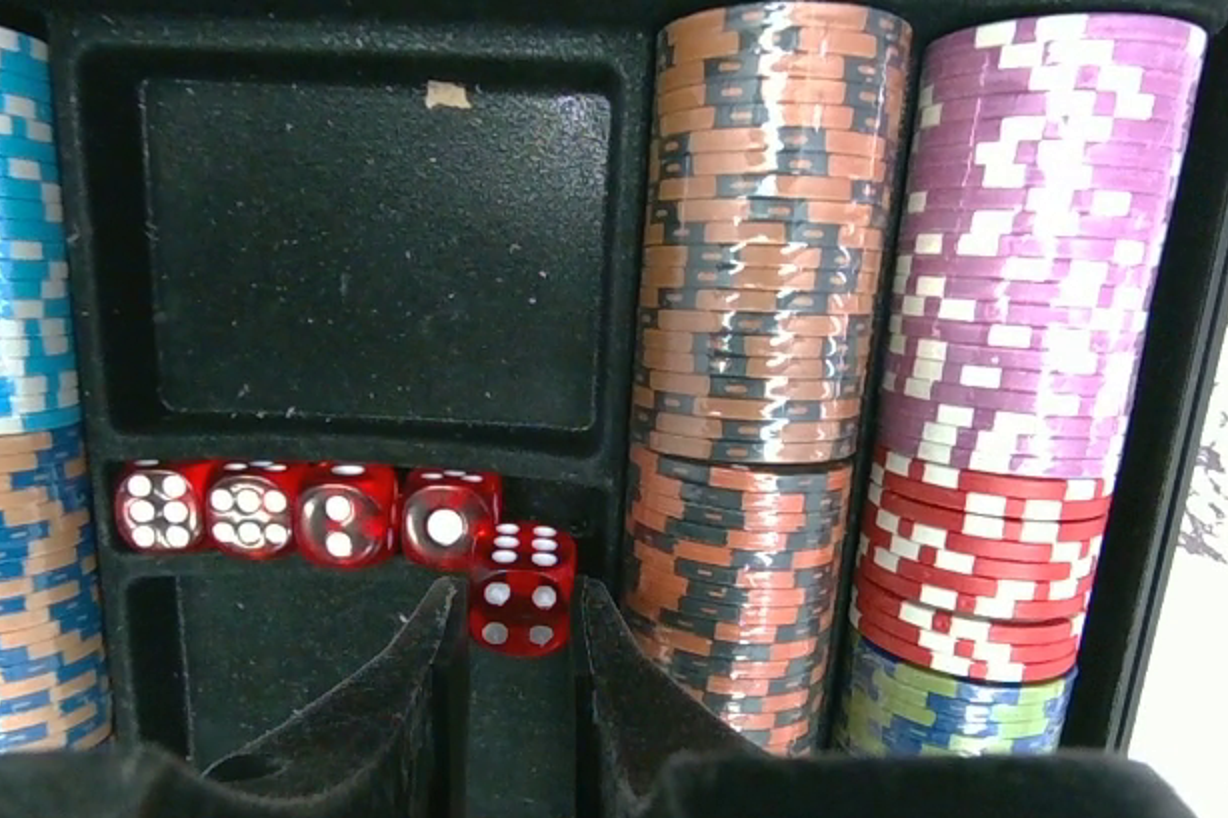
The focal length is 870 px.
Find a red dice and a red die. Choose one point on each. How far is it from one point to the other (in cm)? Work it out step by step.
Red dice: at (451, 501), depth ≈ 16.4 cm
Red die: at (521, 555), depth ≈ 15.5 cm
Offset across the image ≈ 1.7 cm
Depth offset = 16.4 − 15.5 = 0.9 cm
Distance = √(offset across the image² + depth offset²) = √(1.7² + 0.9²) = 1.9 cm
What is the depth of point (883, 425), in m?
0.153
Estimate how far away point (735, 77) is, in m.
0.127
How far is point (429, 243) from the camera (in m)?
0.171
